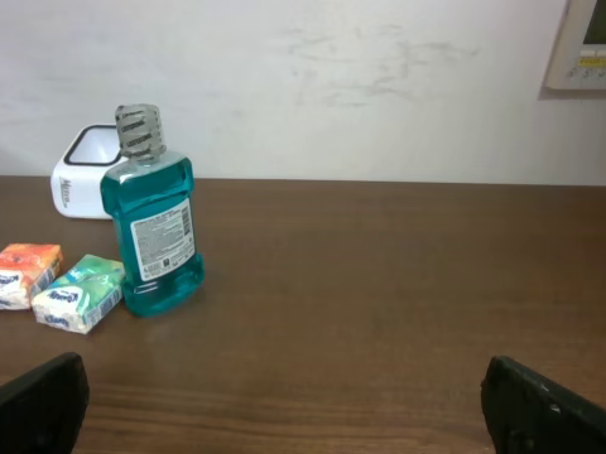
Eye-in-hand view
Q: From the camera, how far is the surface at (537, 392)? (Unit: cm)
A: 8 cm
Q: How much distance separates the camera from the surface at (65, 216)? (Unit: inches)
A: 20 in
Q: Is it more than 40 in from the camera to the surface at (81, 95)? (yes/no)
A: no
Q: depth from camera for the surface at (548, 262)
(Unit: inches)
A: 18 in
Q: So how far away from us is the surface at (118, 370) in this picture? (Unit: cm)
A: 30 cm
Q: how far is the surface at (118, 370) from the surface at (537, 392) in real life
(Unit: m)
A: 0.30 m
